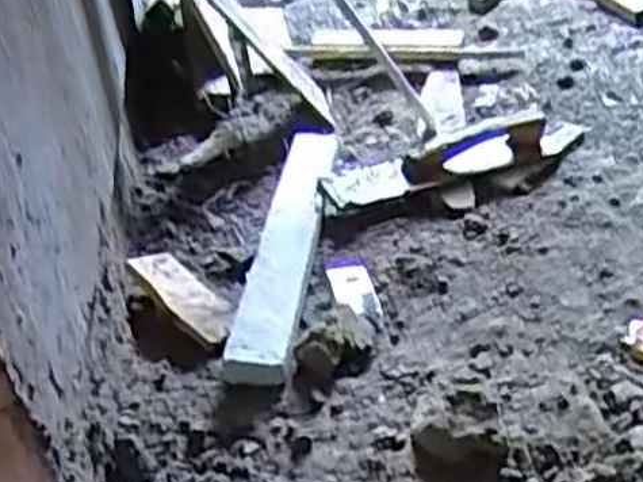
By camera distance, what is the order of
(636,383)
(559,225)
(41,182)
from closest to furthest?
(41,182) < (636,383) < (559,225)

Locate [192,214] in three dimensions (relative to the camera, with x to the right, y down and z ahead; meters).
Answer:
(-0.207, -0.043, 1.449)

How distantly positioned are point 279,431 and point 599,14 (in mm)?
1319

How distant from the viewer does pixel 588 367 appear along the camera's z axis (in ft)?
3.408

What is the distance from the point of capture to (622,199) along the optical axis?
131.1cm

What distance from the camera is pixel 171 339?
1.179m

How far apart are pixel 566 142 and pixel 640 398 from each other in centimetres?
59.8

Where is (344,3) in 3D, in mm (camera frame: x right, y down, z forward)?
(53, -550, 2046)

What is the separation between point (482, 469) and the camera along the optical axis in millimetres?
913

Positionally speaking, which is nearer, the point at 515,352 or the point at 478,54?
the point at 515,352

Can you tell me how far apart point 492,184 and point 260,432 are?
579mm

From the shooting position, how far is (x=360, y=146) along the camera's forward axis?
1576mm

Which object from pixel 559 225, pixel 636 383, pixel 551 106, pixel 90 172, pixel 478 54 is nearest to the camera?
pixel 636 383

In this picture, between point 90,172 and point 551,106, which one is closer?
point 90,172

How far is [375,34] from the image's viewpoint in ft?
6.093

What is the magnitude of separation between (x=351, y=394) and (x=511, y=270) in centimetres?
30.8

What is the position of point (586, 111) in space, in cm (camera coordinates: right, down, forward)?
(48.0, -23.4, 157.7)

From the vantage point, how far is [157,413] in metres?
1.047

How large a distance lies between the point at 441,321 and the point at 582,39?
94.5cm

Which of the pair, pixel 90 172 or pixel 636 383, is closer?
pixel 636 383

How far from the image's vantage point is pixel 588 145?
4.825 feet

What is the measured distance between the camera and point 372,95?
1670 mm

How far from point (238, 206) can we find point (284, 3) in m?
0.881
